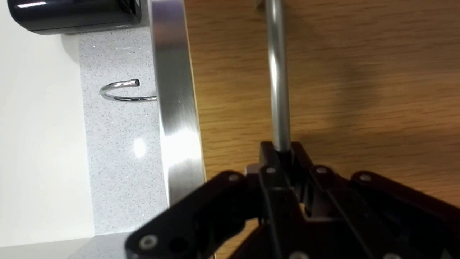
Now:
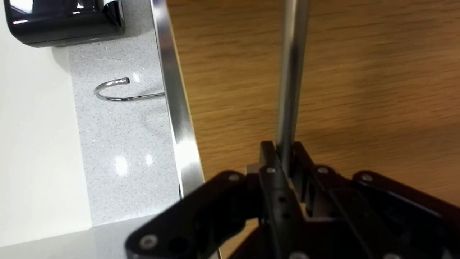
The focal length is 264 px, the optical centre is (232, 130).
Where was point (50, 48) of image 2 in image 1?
[59, 35]
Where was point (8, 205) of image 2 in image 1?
[8, 205]
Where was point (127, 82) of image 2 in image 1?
[136, 84]
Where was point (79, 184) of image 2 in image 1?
[83, 188]
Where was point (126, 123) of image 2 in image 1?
[137, 125]
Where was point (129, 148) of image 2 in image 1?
[139, 153]
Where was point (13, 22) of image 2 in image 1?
[17, 6]
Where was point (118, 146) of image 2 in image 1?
[126, 150]
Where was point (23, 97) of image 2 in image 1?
[28, 89]
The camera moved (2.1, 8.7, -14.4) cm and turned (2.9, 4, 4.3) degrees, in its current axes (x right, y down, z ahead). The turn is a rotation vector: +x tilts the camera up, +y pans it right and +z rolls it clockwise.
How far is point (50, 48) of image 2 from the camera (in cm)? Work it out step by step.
Match in image 1: (59, 35)
Lens distortion: small
With the camera's turn undone = (59, 35) rotated by (-2.9, -4, -4.3) degrees = (28, 60)
Disparity in x = 28 - 50 = -22 px
Pixels from centre = 28 - 232 = -204 px
Depth = (focal length × move right - pixels from centre × move ahead) / disparity = (264 × 2.1 - (-204) × (-14.4)) / (-22) = (554.4 - 2937.6) / (-22) = -2383.2 / (-22) = 108.3 cm
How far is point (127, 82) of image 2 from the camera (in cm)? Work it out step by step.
Match in image 1: (136, 84)
Lens distortion: small
With the camera's turn undone = (136, 84) rotated by (-2.9, -4, -4.3) degrees = (113, 105)
Disparity in y = 105 - 82 = 23 px
Pixels from centre = 105 - 130 = -25 px
Depth = (focal length × move down - pixels from centre × move ahead) / disparity = (264 × 8.7 - (-25) × (-14.4)) / 23 = (2296.8 - 360) / 23 = 1936.8 / 23 = 84.2 cm
